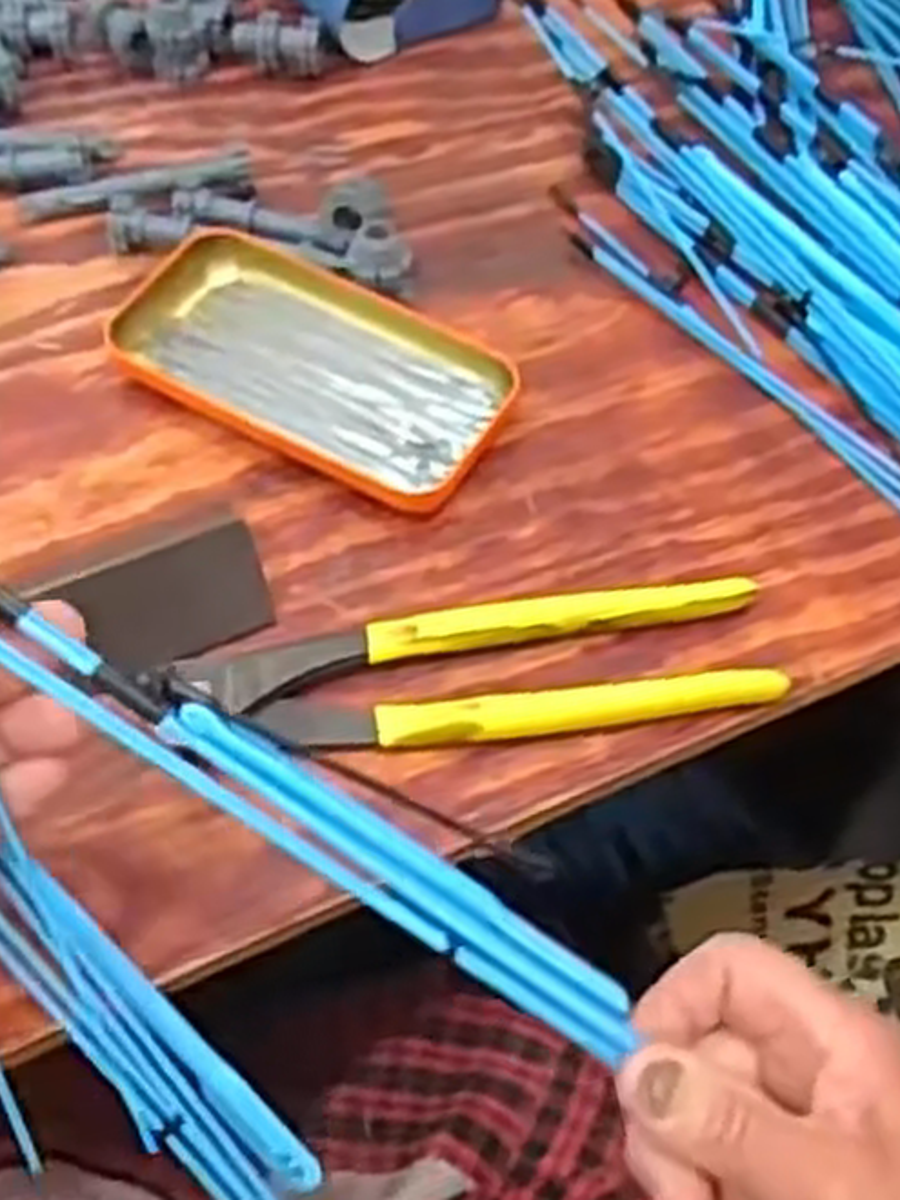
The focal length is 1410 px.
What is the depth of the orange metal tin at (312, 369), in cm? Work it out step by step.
Edges: (143, 280), (485, 450)
Actual size parallel to the image plane: about 14.0 cm
Size in the image = sqrt((485 - 143)^2 + (450 - 280)^2) = 382 px
Depth = focal length * actual size / size in the image = 1410 * 14.0 / 382 = 51.7 cm
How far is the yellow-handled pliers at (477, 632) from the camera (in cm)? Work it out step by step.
Edges: (168, 671), (744, 609)
Actual size parallel to the image plane: about 18.8 cm
Size in the image = sqrt((744 - 168)^2 + (671 - 609)^2) = 579 px
Depth = focal length * actual size / size in the image = 1410 * 18.8 / 579 = 45.8 cm
